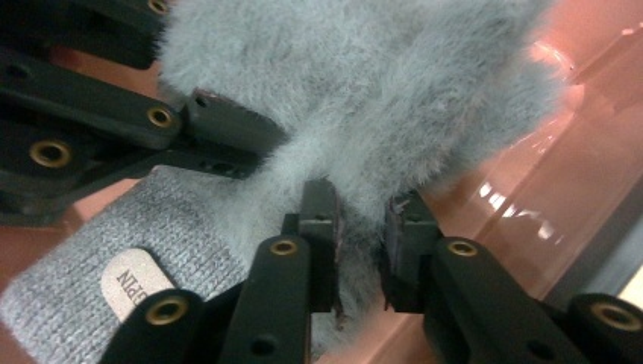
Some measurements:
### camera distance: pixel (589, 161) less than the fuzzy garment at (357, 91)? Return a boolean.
False

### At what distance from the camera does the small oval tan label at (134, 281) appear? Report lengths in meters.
I'd estimate 0.078 m.

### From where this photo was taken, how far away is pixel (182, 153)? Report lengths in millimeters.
Somewhere near 84 mm.

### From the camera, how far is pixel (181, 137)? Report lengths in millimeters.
84 mm.

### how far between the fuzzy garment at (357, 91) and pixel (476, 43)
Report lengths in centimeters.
3.2 cm or so.

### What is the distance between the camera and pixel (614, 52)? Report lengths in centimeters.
It's roughly 12.9 cm from the lens.

